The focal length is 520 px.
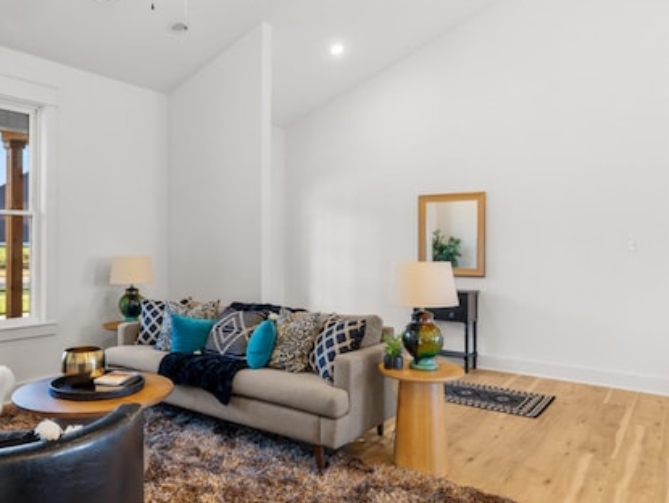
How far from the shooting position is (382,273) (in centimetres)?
611

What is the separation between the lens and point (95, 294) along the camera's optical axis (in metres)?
4.70

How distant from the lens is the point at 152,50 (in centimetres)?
452

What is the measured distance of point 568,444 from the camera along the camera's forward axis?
3.51 m

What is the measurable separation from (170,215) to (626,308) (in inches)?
174

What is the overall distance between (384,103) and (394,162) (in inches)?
27.1

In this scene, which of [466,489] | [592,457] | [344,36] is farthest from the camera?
[344,36]

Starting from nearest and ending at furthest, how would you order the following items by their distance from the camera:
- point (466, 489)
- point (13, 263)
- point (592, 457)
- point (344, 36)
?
point (466, 489), point (592, 457), point (13, 263), point (344, 36)

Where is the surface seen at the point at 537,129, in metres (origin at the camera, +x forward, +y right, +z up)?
(5.26, 1.94, 1.18)

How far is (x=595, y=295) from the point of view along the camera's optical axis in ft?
16.5

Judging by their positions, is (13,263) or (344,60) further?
(344,60)

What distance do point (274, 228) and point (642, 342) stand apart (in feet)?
13.4

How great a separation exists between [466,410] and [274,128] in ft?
14.0

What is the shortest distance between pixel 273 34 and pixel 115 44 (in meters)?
1.41

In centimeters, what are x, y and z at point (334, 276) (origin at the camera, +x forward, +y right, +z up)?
(647, -2, -31)

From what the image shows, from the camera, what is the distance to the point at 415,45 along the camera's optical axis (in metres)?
5.77

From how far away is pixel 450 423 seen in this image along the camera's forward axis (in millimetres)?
3850

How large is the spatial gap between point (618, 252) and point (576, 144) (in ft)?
3.46

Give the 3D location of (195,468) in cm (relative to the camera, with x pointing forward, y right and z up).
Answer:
(283, -78, -121)

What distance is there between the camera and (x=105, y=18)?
13.0ft

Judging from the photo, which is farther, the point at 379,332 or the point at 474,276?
the point at 474,276

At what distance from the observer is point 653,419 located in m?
4.05

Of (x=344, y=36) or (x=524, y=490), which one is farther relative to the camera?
(x=344, y=36)
